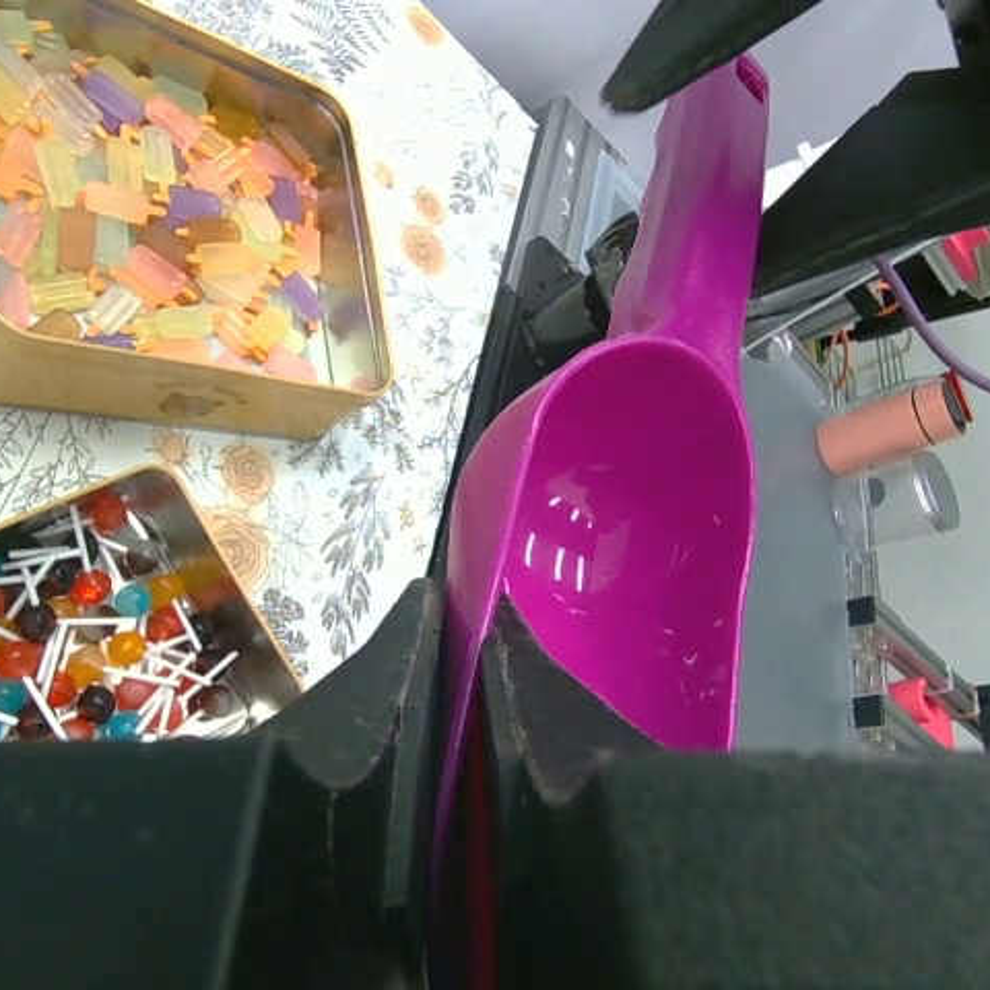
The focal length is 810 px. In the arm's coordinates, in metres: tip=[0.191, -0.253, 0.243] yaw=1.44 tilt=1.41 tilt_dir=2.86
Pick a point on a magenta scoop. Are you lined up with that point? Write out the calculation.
Magenta scoop: pixel (603, 496)
Going straight down, the gripper lands at: (64, 755)
Error right in the image ≈ 0.027 m
Error up in the image ≈ 0.026 m
Image right, in the arm's axes = (cos(yaw), sin(yaw)) = (cos(1.44), sin(1.44)) = (0.130, 0.991)
Image up, in the arm's axes = (-sin(yaw), cos(yaw)) = (-0.991, 0.130)
Move = error right · image right + error up · image up = 0.027 · (0.130, 0.991) + 0.026 · (-0.991, 0.130) = (-0.022, 0.030) m
Target = tip + move = (0.191, -0.253) + (-0.022, 0.030) = (0.169, -0.223) m
Length of the move = √((-0.022)² + 0.030²) = 0.037 m
Lined up (within 0.02 m)? 0.037 ≥ 0.02, so no
